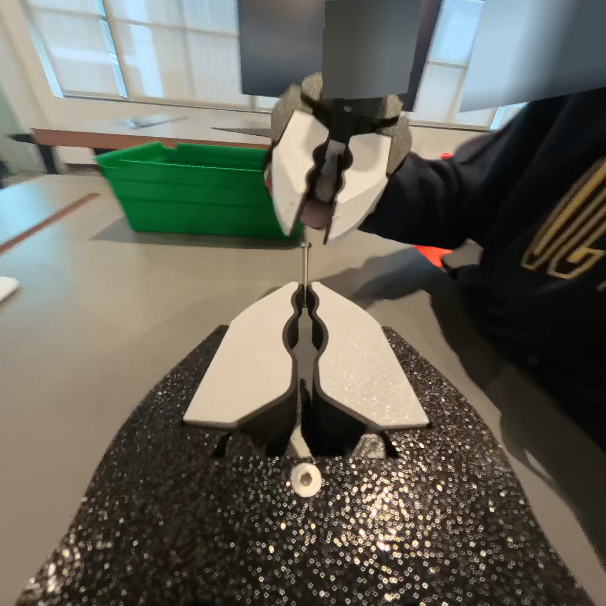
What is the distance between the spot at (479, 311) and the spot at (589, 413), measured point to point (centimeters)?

I get 12.1 cm.

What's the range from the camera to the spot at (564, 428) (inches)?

Roughly 7.4 in from the viewpoint.

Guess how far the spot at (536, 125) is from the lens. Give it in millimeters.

Looks like 238 mm.

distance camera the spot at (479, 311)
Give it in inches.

The spot at (479, 311) sits about 10.8 in away.

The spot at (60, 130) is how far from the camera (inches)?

I'd say 23.1 in.

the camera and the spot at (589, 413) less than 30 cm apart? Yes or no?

Yes.

